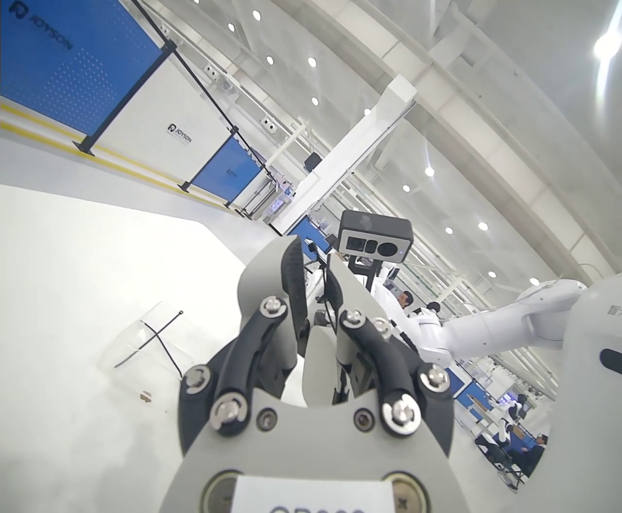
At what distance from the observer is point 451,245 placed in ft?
18.176

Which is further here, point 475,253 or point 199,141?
point 475,253

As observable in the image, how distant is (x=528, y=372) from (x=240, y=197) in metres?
7.039

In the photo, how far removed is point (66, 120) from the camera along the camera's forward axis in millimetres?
1570

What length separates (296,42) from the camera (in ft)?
14.074

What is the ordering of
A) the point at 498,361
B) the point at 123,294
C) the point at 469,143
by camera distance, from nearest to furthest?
the point at 123,294
the point at 469,143
the point at 498,361

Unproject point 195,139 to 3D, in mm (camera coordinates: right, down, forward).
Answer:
(-1439, -1405, 2710)

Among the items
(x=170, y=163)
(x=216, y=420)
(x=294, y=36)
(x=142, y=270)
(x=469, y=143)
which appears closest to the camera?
(x=216, y=420)

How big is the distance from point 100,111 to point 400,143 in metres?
4.825

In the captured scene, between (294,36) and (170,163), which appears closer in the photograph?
(170,163)

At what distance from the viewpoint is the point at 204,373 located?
71 mm

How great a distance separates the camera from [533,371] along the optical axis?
4.645 m

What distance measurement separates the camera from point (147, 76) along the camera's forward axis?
1769mm

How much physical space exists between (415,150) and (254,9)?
13.315 feet

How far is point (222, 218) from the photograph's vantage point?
12.128 feet

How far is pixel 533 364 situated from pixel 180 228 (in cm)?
689.3

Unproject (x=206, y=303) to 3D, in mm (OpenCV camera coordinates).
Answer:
(-220, 94, 464)

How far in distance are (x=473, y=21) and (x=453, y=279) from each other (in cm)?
474.4

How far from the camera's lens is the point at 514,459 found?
3.403 m

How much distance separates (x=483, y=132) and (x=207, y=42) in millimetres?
5548

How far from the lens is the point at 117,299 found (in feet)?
1.009

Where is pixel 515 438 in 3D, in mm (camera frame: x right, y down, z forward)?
(3440, 3136, 3608)
